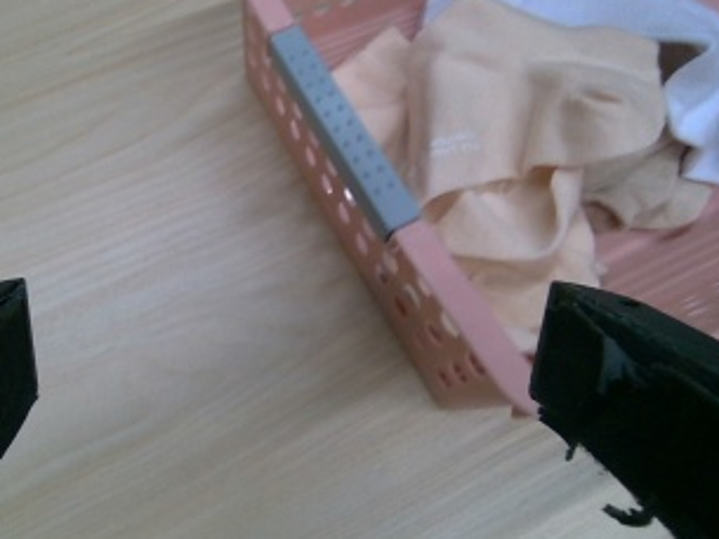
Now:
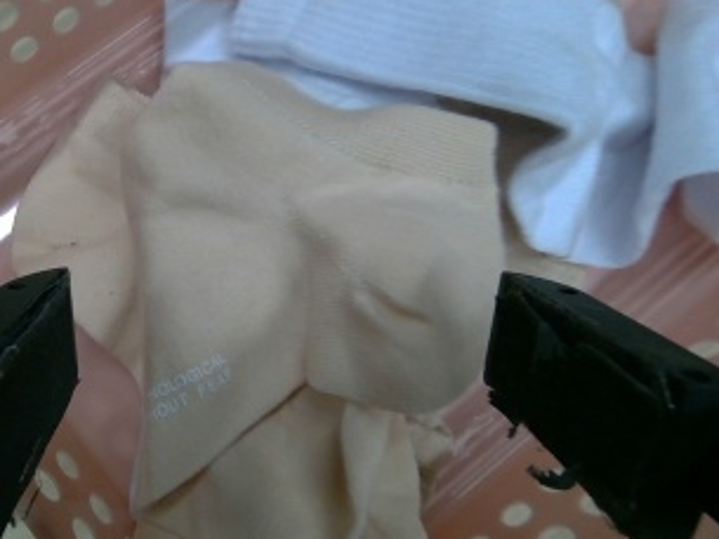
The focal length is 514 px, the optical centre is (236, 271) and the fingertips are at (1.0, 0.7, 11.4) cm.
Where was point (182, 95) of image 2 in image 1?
[465, 4]
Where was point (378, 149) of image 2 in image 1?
[584, 42]
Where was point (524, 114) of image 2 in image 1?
[678, 42]
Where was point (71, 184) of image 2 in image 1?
[354, 82]
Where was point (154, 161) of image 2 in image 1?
[444, 36]
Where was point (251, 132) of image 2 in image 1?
[506, 25]
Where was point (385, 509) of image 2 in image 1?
[571, 254]
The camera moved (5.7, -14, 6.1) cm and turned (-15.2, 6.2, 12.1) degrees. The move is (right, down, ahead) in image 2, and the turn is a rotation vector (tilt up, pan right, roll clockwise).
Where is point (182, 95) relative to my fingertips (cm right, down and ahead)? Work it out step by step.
Same point in image 1: (465, 4)
Lens distortion: small
Without the rotation = (465, 4) rotated by (15.2, -6.2, -12.1) degrees = (356, -233)
Parallax in y = -233 - 95 = -328 px
Pixels from centre = -233 - 271 = -504 px
Depth = (focal length * move down - pixels from centre * move ahead) / parallax = (514 * (-14) - (-504) * 6.1) / (-328) = (-7196 - (-3074.4)) / (-328) = -4121.6 / (-328) = 12.6 cm
Right of the camera = (x - centre x) * depth / focal length = (182 - 236) * 12.6 / 514 = -1.3 cm
Down from the camera = (y - centre y) * depth / focal length = (95 - 271) * 12.6 / 514 = -4.3 cm
From the fingertips = (right, down, depth) - fingertips = (-1.3, -4.3, 12.6) - (1.0, 0.7, 11.4) = (-2.3, -5.0, 1.2) cm
Would closing now pinch that exact spot? no
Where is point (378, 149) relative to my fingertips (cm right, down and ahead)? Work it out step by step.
Same point in image 1: (584, 42)
Lens distortion: small
Without the rotation = (584, 42) rotated by (15.2, -6.2, -12.1) degrees = (489, -201)
Parallax in y = -201 - 149 = -350 px
Pixels from centre = -201 - 271 = -472 px
Depth = (focal length * move down - pixels from centre * move ahead) / parallax = (514 * (-14) - (-472) * 6.1) / (-350) = (-7196 - (-2879.2)) / (-350) = -4316.8 / (-350) = 12.3 cm
Right of the camera = (x - centre x) * depth / focal length = (378 - 236) * 12.3 / 514 = 3.4 cm
Down from the camera = (y - centre y) * depth / focal length = (149 - 271) * 12.3 / 514 = -2.9 cm
From the fingertips = (right, down, depth) - fingertips = (3.4, -2.9, 12.3) - (1.0, 0.7, 11.4) = (2.4, -3.6, 0.9) cm
Would closing now pinch that exact spot? no
